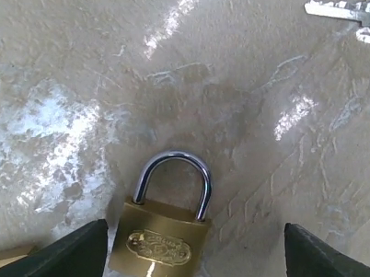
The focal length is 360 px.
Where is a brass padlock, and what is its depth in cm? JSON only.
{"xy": [161, 245], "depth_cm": 14.8}
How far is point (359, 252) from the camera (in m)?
0.17
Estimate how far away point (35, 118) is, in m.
0.14
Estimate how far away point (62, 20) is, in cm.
13.3
